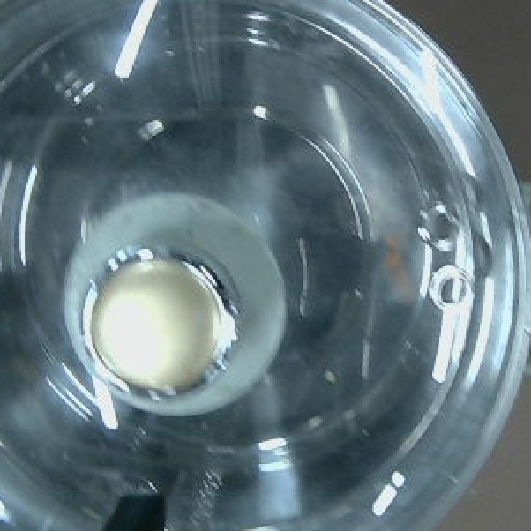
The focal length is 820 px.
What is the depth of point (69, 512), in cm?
31.0
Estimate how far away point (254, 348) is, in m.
0.255
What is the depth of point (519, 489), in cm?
44.2
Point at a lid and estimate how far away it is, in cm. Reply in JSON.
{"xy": [191, 237], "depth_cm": 25.3}
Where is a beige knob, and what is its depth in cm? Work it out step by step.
Position in the image: (159, 314)
Endpoints: (90, 325), (223, 325)
Size in pixels = 223 − 90 = 133 px
True size ≈ 3.7 cm
Depth = focal length × true size / size in pixels = 820 × 3.7 / 133 = 22.8 cm
